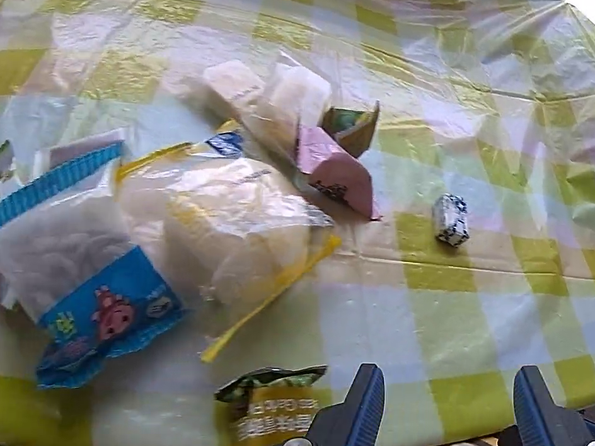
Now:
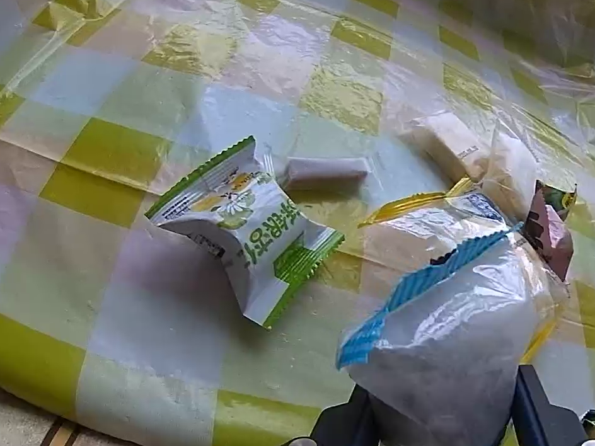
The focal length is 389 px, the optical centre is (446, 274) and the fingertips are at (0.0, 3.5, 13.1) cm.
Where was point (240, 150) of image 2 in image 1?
[0, 154]
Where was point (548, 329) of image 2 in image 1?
[301, 266]
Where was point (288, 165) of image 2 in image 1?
[51, 155]
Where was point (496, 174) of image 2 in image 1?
[261, 108]
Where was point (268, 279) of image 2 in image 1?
[7, 265]
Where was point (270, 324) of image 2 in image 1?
[17, 307]
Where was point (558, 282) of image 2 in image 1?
[309, 210]
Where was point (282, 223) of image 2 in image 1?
[12, 212]
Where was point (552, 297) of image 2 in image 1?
[286, 228]
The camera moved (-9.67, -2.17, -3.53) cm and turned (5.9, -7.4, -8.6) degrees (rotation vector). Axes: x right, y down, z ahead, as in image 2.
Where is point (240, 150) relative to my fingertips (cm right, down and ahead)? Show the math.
In image 1: (0, 154)
Lens distortion: too large to triangulate
Estimated depth ≈ 14.3 cm
Right of the camera ≈ -8.8 cm
Down from the camera ≈ -5.3 cm
From the fingertips = (right, down, depth) - fingertips = (-8.8, -5.3, 14.3) - (0.0, 3.5, 13.1) = (-8.8, -8.8, 1.2) cm
Is that point where the fingertips would close? no
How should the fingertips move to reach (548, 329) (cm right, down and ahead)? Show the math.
In image 1: (301, 266)
Lens distortion: small
Without the rotation = (301, 266) rotated by (-5.9, 7.4, 8.6) degrees = (355, 288)
Shift in x = 355 - 548 = -193 px
Pixels from centre = 355 - 446 = -91 px
Depth = (focal length * move right - pixels from centre * move ahead) / shift = (389 * (-9.67) - (-91) * (-3.53)) / (-193) = (-3761.63 - 321.23) / (-193) = -4082.86 / (-193) = 21.2 cm
Right of the camera ≈ 5.7 cm
Down from the camera ≈ 3.0 cm
From the fingertips = (right, down, depth) - fingertips = (5.7, 3.0, 21.2) - (0.0, 3.5, 13.1) = (5.7, -0.5, 8.1) cm
Is that point where the fingertips would close? no
